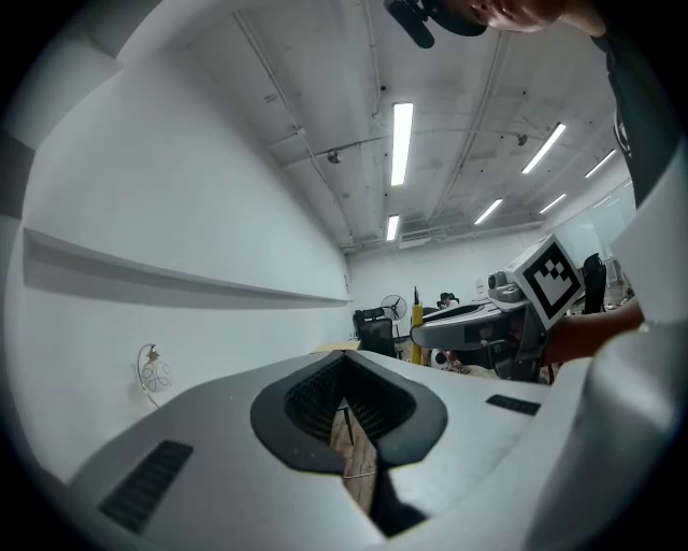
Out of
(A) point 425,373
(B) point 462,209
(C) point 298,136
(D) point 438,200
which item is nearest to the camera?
(A) point 425,373

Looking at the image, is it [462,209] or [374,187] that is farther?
[462,209]

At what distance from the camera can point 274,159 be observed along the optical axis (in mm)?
1694

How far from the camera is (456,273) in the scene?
13.698 ft

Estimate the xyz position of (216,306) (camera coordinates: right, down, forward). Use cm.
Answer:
(-82.9, 21.4, 89.4)

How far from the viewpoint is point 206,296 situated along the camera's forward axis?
83.8 cm

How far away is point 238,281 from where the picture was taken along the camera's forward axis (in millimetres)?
939

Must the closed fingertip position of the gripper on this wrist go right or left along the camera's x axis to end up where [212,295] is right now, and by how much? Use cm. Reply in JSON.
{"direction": "left", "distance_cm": 85.5}

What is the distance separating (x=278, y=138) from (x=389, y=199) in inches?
96.66

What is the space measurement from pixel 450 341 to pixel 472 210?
5.571m

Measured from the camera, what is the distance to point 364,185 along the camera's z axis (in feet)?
8.926

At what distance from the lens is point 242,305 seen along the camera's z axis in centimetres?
112.5

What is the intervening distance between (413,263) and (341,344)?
339.7 cm

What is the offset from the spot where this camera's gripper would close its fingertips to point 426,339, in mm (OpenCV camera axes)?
(85, 21, 53)

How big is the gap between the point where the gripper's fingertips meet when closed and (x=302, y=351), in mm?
1976

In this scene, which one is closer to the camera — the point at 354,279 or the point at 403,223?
the point at 403,223

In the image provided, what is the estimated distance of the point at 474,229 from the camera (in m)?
3.953

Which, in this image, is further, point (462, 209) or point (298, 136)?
point (462, 209)

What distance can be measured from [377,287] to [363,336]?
2.567 meters

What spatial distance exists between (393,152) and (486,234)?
182.77 inches

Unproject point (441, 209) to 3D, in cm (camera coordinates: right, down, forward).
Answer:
(247.7, -162.7, 358.5)

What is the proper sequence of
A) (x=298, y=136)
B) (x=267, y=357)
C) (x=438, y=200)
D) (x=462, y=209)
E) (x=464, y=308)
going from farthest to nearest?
(x=462, y=209)
(x=438, y=200)
(x=298, y=136)
(x=267, y=357)
(x=464, y=308)

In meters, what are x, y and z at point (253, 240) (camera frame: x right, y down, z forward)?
(-0.703, -0.258, 1.159)

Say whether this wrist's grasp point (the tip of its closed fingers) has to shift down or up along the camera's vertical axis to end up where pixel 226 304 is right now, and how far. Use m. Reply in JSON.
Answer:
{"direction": "down", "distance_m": 0.159}

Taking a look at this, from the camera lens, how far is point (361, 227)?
4034 mm

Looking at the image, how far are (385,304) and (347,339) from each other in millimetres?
1526

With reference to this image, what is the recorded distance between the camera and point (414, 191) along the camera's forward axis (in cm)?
303.8
